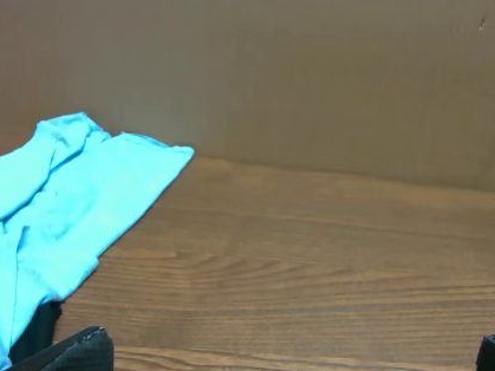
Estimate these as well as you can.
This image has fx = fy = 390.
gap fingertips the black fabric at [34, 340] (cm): 26
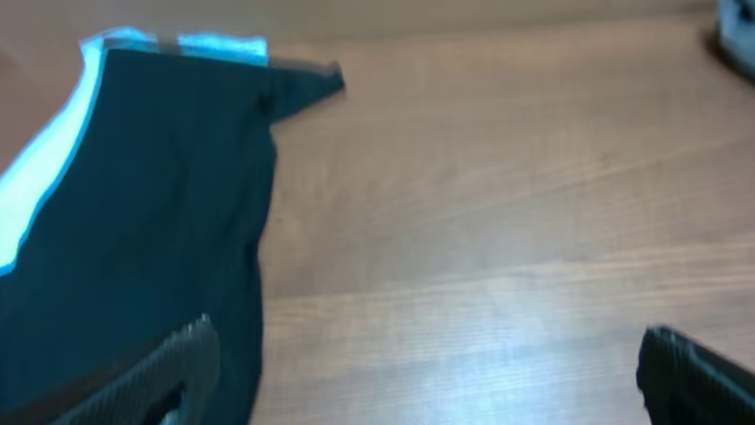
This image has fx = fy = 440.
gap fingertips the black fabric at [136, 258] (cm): 39
